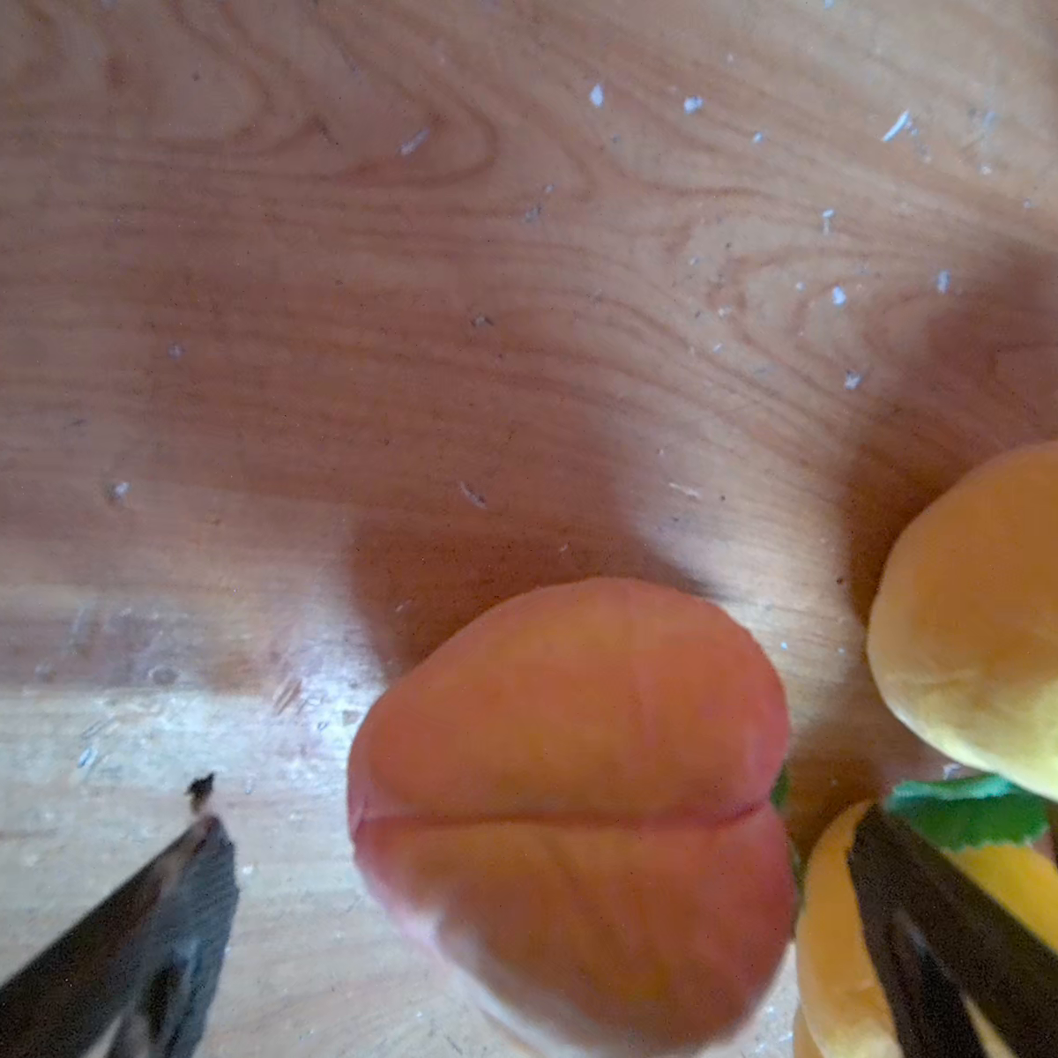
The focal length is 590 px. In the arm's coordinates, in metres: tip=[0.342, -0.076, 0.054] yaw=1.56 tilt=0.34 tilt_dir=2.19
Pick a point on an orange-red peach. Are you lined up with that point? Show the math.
Orange-red peach: pixel (570, 805)
Where the gripper would land: (524, 847)
Offset right in the image ≈ 0.002 m
Offset up in the image ≈ 0.020 m
Image right, in the arm's axes = (cos(yaw), sin(yaw)) = (cos(1.56), sin(1.56)) = (0.011, 1.000)
Image up, in the arm's axes = (-sin(yaw), cos(yaw)) = (-1.000, 0.011)
Move = offset right * image right + offset up * image up = 0.002 * (0.011, 1.000) + 0.020 * (-1.000, 0.011) = (-0.020, 0.002) m
New position = tip + move = (0.342, -0.076) + (-0.020, 0.002) = (0.322, -0.074) m
Length of the move = sqrt((-0.020)^2 + 0.002^2) = 0.02010 m
Lined up (within 0.02 m)? 0.02010 >= 0.02, so no
